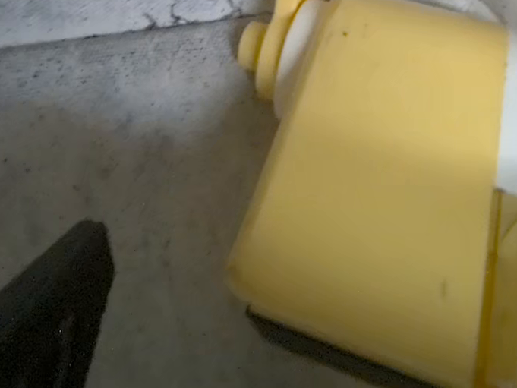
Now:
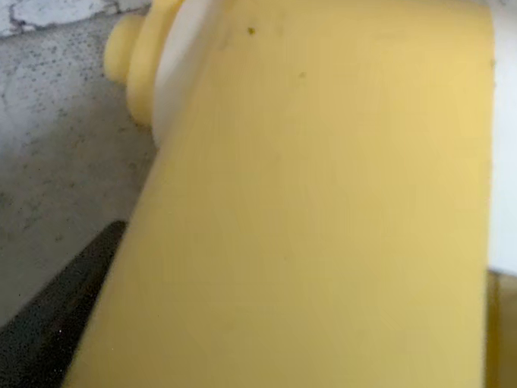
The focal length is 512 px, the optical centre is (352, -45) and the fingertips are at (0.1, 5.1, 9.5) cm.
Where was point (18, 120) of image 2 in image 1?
[178, 87]
